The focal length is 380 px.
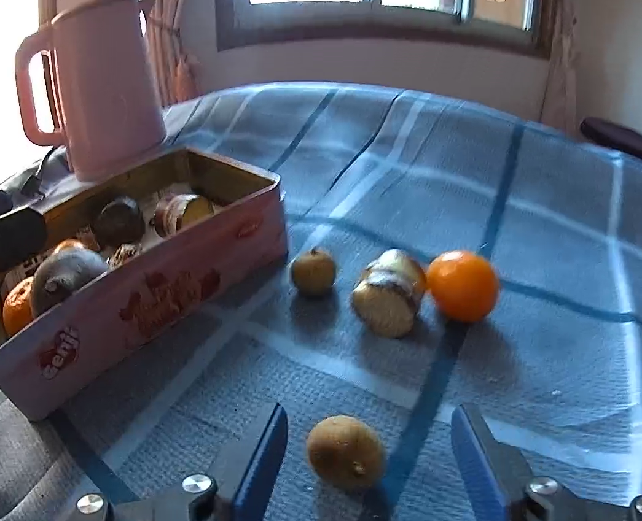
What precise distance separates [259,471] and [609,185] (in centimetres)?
34.4

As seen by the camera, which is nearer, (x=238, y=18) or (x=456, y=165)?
(x=456, y=165)

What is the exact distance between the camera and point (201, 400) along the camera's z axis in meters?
0.152

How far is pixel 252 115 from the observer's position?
416mm

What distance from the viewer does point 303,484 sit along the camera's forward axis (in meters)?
0.121

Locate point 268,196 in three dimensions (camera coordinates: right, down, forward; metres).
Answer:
(-0.030, -0.037, 0.212)

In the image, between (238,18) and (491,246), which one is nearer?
(491,246)

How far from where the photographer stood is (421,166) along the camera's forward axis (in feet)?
1.029

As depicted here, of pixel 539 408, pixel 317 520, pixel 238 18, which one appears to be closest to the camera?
pixel 317 520

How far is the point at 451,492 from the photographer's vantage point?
0.113 m

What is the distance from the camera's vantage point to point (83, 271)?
157mm

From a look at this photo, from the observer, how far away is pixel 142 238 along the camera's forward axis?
26.9 cm

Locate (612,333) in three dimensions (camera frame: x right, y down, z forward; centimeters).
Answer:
(16.4, 3.6, 16.4)

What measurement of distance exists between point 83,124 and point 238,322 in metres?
0.366

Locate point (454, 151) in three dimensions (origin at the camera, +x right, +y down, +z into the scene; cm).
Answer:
(11.6, -10.1, 31.5)

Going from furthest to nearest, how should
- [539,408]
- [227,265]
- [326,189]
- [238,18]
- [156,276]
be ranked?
1. [238,18]
2. [326,189]
3. [227,265]
4. [156,276]
5. [539,408]

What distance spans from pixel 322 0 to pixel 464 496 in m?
1.444

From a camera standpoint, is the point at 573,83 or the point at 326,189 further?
the point at 573,83

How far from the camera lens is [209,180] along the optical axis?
297 millimetres

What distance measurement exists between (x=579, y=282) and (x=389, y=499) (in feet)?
0.610

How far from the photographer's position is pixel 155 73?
889mm

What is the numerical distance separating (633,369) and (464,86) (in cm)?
172.7

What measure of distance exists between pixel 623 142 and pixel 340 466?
6.404ft
